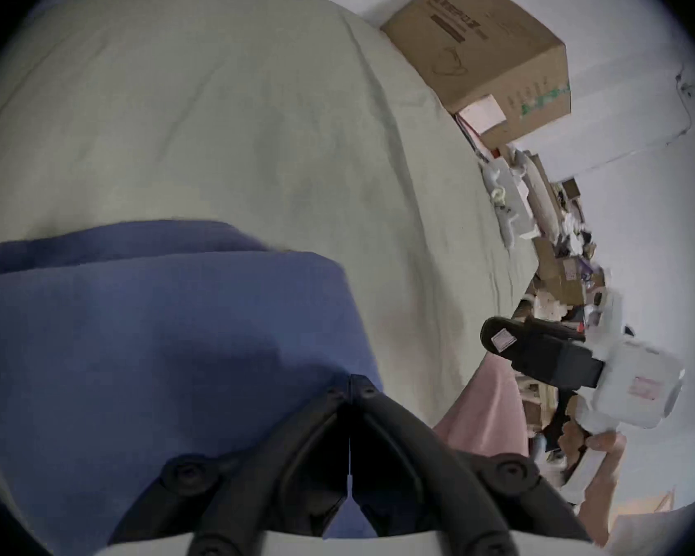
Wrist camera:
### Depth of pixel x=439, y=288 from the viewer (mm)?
221

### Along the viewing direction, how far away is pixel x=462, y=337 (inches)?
9.0

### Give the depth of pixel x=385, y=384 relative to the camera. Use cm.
15.3

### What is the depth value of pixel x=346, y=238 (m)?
0.166

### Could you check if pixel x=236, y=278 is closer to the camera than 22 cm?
yes

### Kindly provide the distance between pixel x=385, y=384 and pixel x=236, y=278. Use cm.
12.1

